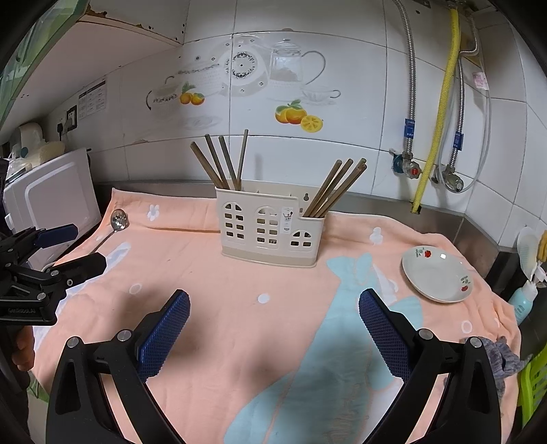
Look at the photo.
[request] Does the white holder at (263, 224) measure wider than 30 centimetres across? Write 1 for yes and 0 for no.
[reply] 0
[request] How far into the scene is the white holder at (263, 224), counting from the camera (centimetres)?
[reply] The distance between the lens and the white holder at (263, 224) is 36.2 centimetres.
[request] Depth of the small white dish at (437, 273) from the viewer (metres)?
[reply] The z-distance from the camera to the small white dish at (437, 273) is 0.357 metres.
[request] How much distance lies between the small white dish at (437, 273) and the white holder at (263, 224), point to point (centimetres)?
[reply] The distance of the small white dish at (437, 273) from the white holder at (263, 224) is about 39.9 centimetres.
